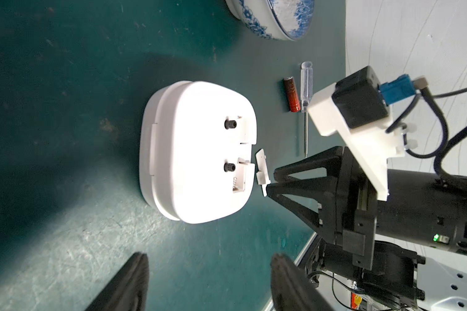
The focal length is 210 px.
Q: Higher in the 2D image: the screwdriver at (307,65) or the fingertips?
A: the screwdriver at (307,65)
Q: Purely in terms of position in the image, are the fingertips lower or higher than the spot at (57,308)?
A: higher
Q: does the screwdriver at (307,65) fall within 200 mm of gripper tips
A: no
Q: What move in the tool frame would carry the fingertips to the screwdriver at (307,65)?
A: right 153 mm, up 48 mm, forward 287 mm
